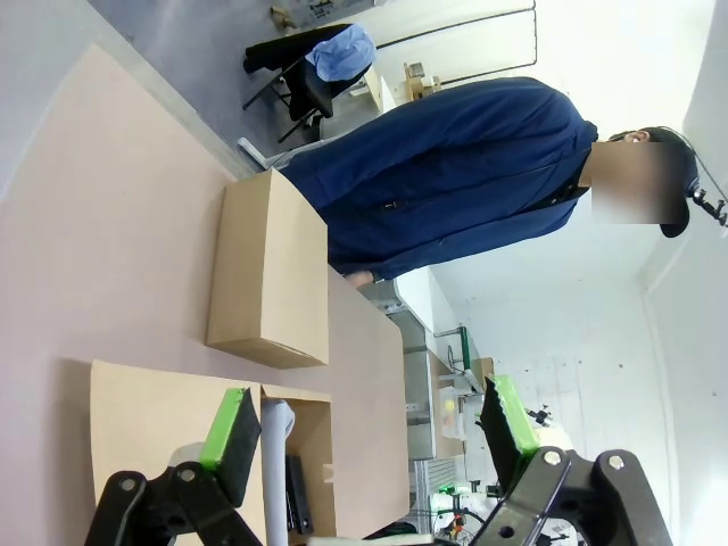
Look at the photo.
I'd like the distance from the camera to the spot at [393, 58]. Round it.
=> Around 103 inches.
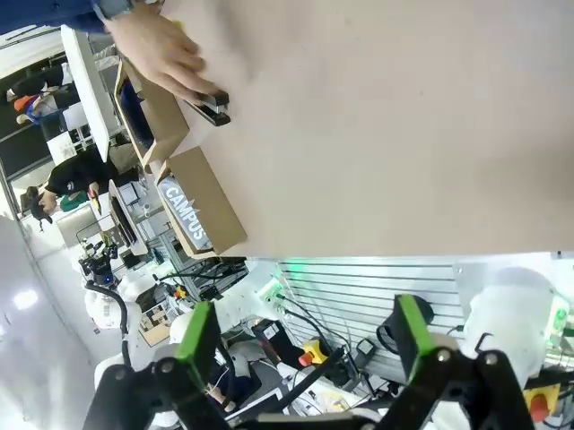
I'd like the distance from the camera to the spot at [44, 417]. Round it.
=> Around 76 inches.
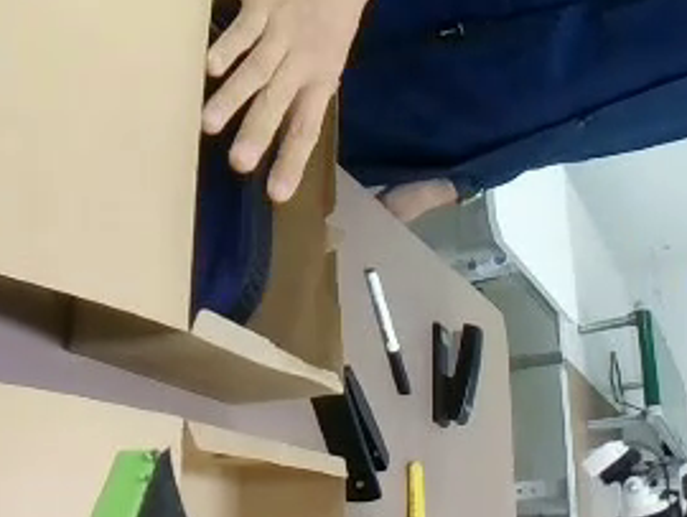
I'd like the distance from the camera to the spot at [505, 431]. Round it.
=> Around 49 inches.
